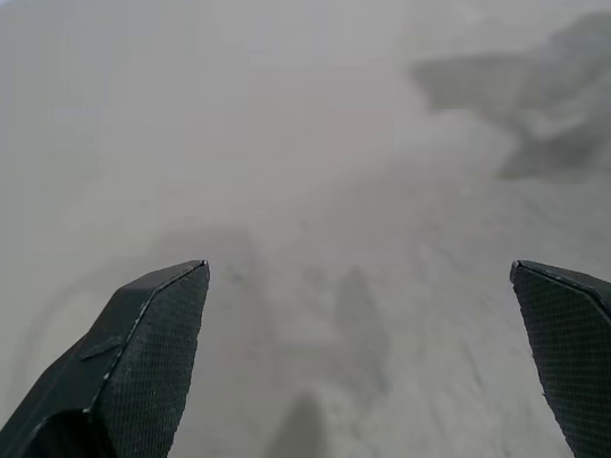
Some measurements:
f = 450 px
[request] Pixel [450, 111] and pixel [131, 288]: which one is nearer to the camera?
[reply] pixel [131, 288]
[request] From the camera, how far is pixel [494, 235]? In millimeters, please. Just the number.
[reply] 204
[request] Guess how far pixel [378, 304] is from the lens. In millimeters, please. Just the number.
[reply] 193
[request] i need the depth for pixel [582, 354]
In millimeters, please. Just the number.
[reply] 75
